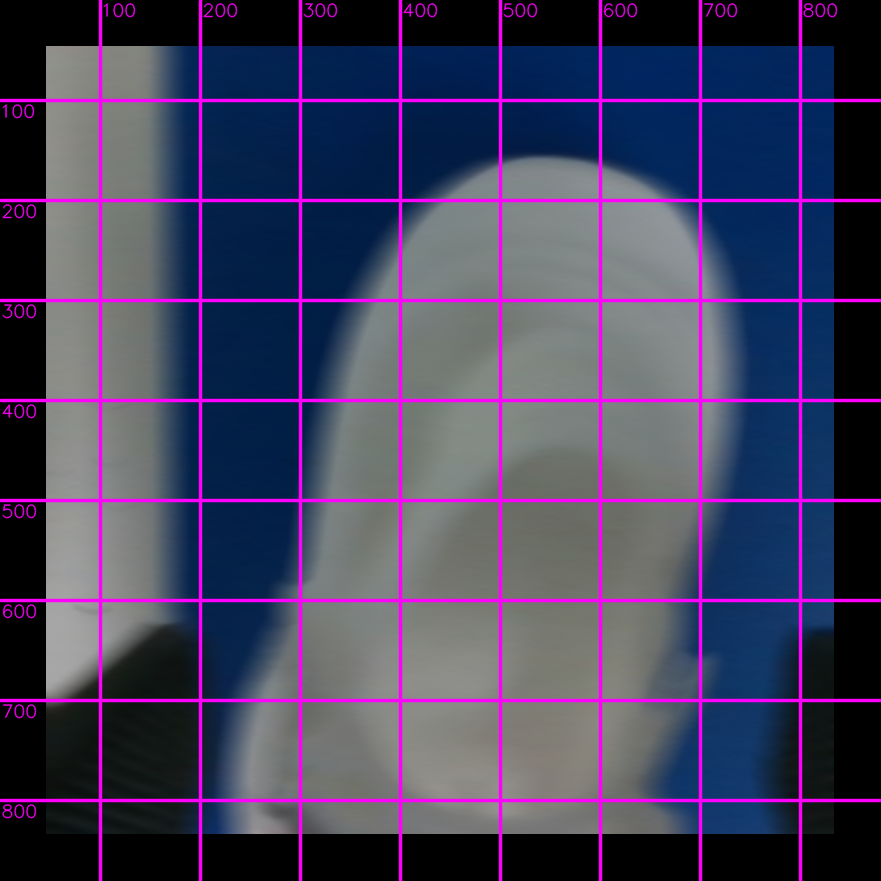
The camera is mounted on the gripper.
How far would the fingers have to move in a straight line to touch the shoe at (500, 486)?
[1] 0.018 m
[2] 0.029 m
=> 2
